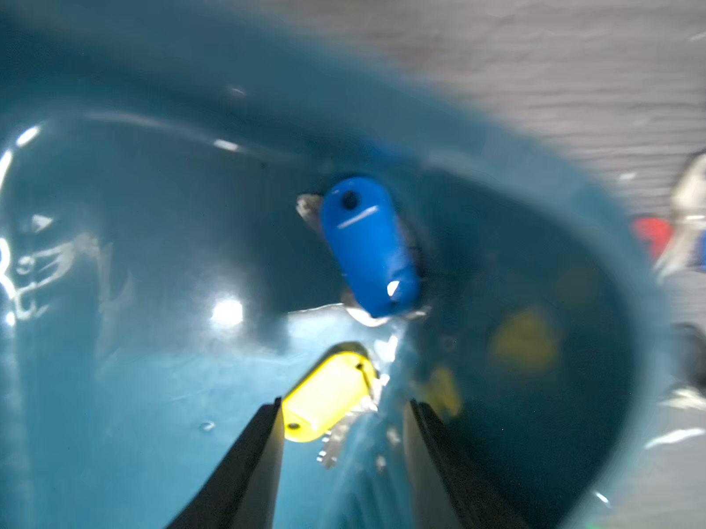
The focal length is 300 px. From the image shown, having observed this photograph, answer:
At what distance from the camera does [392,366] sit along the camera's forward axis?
12.6 cm

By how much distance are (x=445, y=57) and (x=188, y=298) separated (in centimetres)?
10.7

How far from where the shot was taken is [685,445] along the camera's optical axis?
0.19 m

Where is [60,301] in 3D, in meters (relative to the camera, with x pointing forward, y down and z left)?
(0.088, 0.011, 0.092)

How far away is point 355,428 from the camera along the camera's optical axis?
0.14 metres

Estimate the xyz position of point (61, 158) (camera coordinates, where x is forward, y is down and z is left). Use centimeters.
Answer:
(7.3, -2.6, 7.7)

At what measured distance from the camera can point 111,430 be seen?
113 mm

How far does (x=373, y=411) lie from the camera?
0.441ft

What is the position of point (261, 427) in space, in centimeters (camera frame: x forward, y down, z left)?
(7.9, 4.1, 2.5)

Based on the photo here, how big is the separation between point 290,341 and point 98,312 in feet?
0.21

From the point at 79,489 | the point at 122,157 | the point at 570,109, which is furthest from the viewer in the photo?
the point at 79,489

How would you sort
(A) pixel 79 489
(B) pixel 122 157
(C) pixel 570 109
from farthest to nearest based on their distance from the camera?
(A) pixel 79 489 → (C) pixel 570 109 → (B) pixel 122 157

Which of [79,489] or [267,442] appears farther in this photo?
[79,489]

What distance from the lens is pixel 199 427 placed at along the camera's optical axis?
122 millimetres

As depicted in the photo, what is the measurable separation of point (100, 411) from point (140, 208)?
80mm

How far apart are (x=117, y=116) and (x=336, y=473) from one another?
0.532 feet

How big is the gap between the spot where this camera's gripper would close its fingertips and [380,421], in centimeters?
4.6

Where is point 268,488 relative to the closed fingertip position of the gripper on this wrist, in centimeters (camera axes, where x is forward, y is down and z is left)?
(-1.4, 1.0, 1.8)

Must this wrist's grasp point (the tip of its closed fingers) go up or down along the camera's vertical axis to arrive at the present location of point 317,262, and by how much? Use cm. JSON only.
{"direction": "up", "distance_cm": 4.8}

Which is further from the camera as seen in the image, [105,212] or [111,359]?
[111,359]

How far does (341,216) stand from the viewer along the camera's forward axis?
9.1 cm

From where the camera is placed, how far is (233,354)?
11.2 cm

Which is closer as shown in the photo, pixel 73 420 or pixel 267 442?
pixel 267 442

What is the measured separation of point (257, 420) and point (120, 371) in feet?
0.21

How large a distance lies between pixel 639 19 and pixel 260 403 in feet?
0.58

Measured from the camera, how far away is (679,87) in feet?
0.33

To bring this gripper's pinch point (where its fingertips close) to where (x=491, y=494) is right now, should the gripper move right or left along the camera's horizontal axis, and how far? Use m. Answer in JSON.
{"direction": "right", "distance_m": 0.033}
